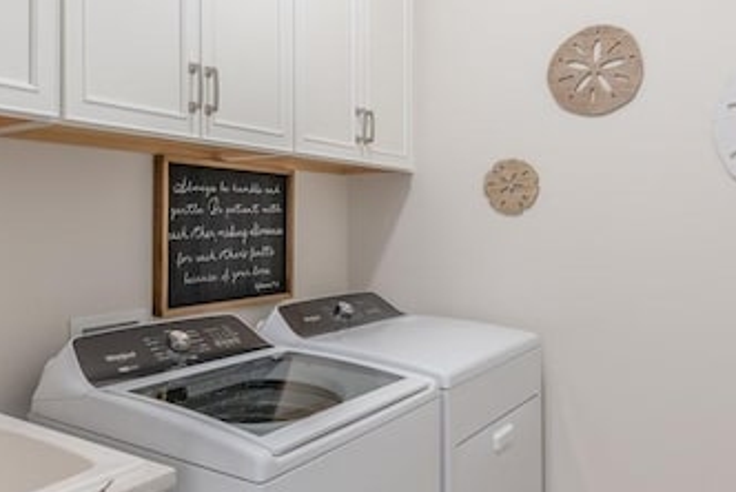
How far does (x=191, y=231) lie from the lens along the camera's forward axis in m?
1.96

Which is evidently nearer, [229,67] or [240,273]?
[229,67]

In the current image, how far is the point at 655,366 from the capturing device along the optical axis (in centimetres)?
219

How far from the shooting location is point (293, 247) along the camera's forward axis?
2.39m

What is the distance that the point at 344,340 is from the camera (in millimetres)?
2020

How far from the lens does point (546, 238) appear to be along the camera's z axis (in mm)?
2332

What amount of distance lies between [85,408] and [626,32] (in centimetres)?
195

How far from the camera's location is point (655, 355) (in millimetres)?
2184

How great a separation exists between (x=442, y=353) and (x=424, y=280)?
73 centimetres

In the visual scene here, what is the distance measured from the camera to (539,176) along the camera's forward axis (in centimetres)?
234

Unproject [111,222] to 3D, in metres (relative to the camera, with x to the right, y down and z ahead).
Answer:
(-0.70, -0.06, 1.72)

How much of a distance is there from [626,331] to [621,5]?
1.06 m

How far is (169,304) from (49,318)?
376 millimetres

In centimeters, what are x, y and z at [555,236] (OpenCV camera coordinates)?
(63, -4, 232)

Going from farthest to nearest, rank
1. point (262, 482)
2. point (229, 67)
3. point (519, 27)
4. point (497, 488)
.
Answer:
point (519, 27), point (497, 488), point (229, 67), point (262, 482)

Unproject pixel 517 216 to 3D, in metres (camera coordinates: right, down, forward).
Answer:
(0.52, -0.11, 2.38)

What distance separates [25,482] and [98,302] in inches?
22.6

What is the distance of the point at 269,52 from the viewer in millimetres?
1709

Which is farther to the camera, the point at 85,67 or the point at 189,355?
the point at 189,355

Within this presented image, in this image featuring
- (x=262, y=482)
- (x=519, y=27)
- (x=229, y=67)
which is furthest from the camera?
(x=519, y=27)

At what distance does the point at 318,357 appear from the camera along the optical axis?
5.89ft

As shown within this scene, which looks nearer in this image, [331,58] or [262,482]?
[262,482]

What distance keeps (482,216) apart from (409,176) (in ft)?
1.12
